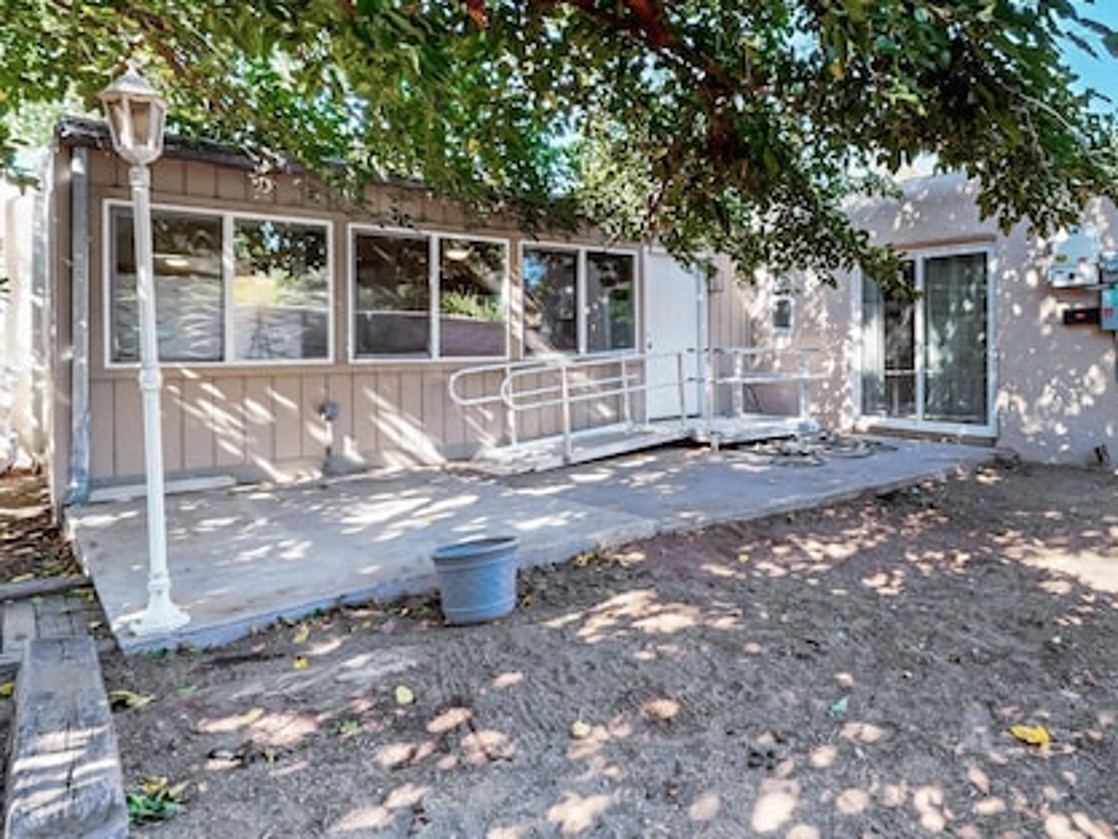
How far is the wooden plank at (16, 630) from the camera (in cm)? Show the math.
Edges: (19, 602), (19, 652)
True size ≈ 23.7 cm
Apparent size = 652 - 602 = 50 px
Focal length ≈ 730 px
Distance from the camera = focal length · true size / apparent size = 730 · 23.7 / 50 = 346.0 cm
